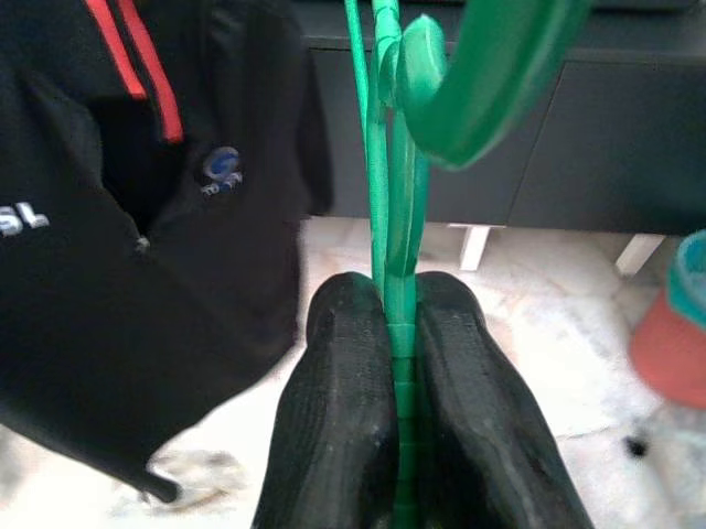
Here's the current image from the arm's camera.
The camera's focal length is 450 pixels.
How far is the surface at (435, 349) from me, looking through this camera, in meters? Depth: 0.069m.
Kindly provide the distance between the surface at (435, 349) and the surface at (491, 294). Answer in meters. Roughly 1.011m.
The surface at (409, 35) is how far from the surface at (377, 234), in meters? Around 0.037m, point to point.
Of the surface at (409, 35) and the surface at (491, 294), which lies nearer to the camera? It's the surface at (409, 35).
From this vantage point, how far off is the surface at (316, 395), in meters? 0.061m or so.
